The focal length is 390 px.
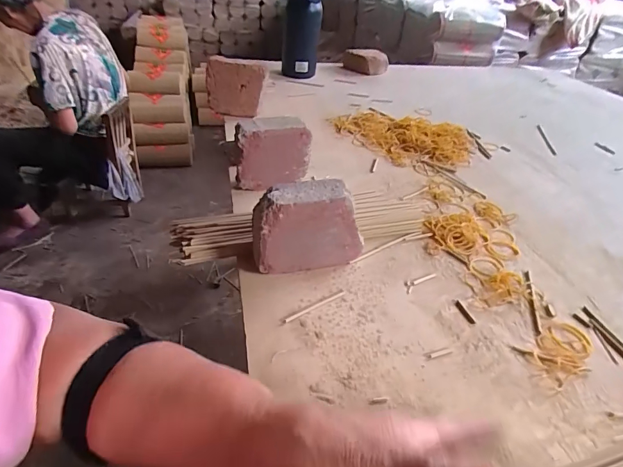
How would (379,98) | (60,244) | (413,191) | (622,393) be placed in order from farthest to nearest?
(60,244), (379,98), (413,191), (622,393)

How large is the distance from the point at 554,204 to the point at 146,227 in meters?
1.527

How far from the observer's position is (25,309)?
0.869ft

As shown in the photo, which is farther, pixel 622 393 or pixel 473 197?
pixel 473 197

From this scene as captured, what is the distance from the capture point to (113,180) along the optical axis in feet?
5.218

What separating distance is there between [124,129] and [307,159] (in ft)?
4.366

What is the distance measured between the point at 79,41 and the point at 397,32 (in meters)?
1.927

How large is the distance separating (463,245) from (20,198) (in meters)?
1.617

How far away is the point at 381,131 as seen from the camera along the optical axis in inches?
31.70

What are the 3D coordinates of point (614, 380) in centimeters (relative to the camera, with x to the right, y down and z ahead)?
(28.5, 13.8, 37.2)

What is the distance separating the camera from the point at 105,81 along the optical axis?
138.9 cm

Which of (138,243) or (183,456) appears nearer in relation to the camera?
(183,456)

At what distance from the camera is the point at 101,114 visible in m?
1.439

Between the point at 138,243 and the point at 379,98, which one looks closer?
the point at 379,98

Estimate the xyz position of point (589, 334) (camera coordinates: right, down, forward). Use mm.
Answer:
(294, 107, 418)

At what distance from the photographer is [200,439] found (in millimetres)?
211

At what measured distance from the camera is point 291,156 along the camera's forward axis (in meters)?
0.566

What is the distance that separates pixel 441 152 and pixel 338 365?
531 mm

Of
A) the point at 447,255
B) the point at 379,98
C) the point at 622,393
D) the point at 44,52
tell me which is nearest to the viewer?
the point at 622,393

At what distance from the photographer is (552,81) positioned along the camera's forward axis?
1.306 metres

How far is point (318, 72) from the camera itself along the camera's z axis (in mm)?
1173

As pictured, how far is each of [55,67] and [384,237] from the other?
133.1 centimetres

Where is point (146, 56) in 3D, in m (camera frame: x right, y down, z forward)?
(-1.027, -1.105, 2.360)
